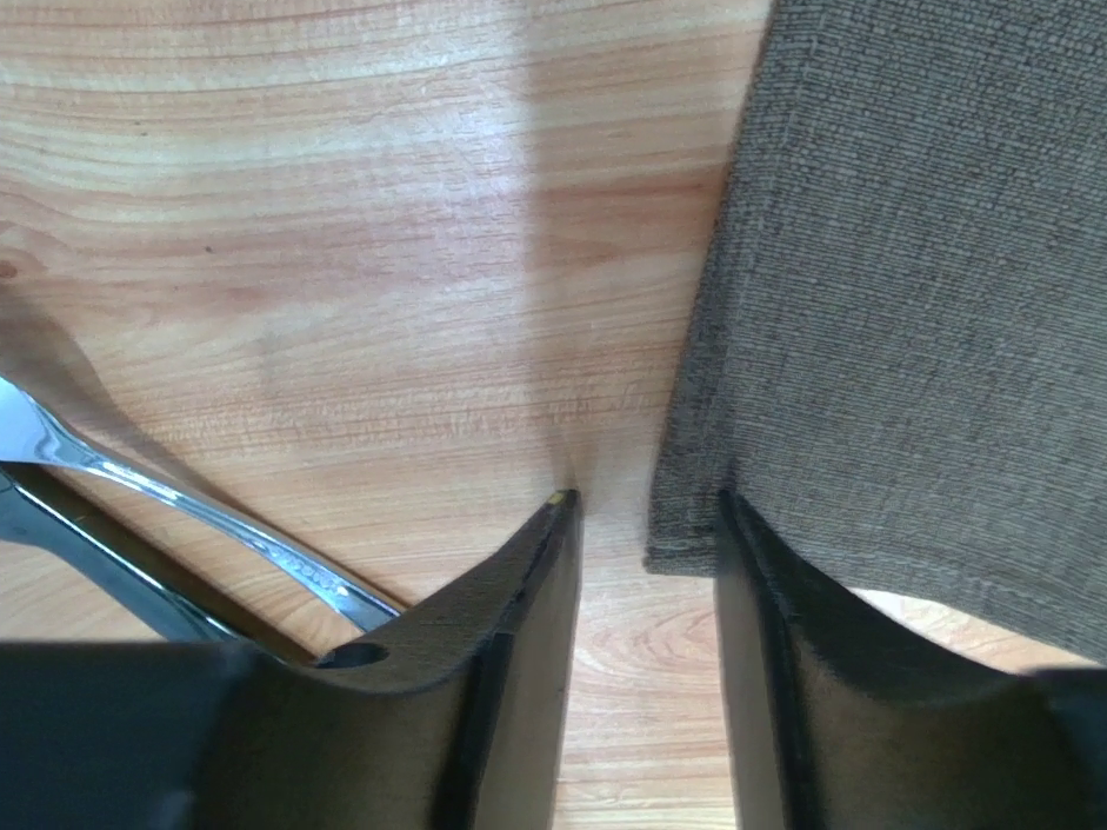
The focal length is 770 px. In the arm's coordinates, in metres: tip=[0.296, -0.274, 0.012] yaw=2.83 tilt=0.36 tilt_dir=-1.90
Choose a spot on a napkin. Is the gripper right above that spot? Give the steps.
Napkin: pixel (1055, 283)
Where the gripper would land: (648, 506)
Offset right in the image ≈ 0.068 m
Offset up in the image ≈ 0.047 m
Image right, in the arm's axes = (cos(yaw), sin(yaw)) = (cos(2.83), sin(2.83)) = (-0.952, 0.307)
Image up, in the arm's axes = (-sin(yaw), cos(yaw)) = (-0.307, -0.952)
Move = offset right · image right + offset up · image up = 0.068 · (-0.952, 0.307) + 0.047 · (-0.307, -0.952) = (-0.079, -0.024) m
New position = tip + move = (0.296, -0.274) + (-0.079, -0.024) = (0.217, -0.298) m
Length of the move = √((-0.079)² + (-0.024)²) = 0.083 m
Lined up (within 0.02 m)? 0.083 ≥ 0.02, so no
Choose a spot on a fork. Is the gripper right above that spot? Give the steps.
Fork: pixel (101, 469)
Where the gripper would land: (648, 506)
Offset right in the image ≈ -0.102 m
Offset up in the image ≈ 0.010 m
Image right, in the arm's axes = (cos(yaw), sin(yaw)) = (cos(2.83), sin(2.83)) = (-0.952, 0.307)
Image up, in the arm's axes = (-sin(yaw), cos(yaw)) = (-0.307, -0.952)
Move = offset right · image right + offset up · image up = -0.102 · (-0.952, 0.307) + 0.010 · (-0.307, -0.952) = (0.094, -0.041) m
New position = tip + move = (0.296, -0.274) + (0.094, -0.041) = (0.390, -0.315) m
Length of the move = √(0.094² + (-0.041)²) = 0.103 m
Lined up (within 0.02 m)? 0.103 ≥ 0.02, so no
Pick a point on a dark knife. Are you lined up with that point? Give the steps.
Dark knife: pixel (65, 530)
Where the gripper would land: (648, 506)
Offset right in the image ≈ -0.115 m
Offset up in the image ≈ -0.005 m
Image right, in the arm's axes = (cos(yaw), sin(yaw)) = (cos(2.83), sin(2.83)) = (-0.952, 0.307)
Image up, in the arm's axes = (-sin(yaw), cos(yaw)) = (-0.307, -0.952)
Move = offset right · image right + offset up · image up = -0.115 · (-0.952, 0.307) + (-0.005) · (-0.307, -0.952) = (0.111, -0.031) m
New position = tip + move = (0.296, -0.274) + (0.111, -0.031) = (0.407, -0.305) m
Length of the move = √(0.111² + (-0.031)²) = 0.115 m
Lined up (within 0.02 m)? 0.115 ≥ 0.02, so no
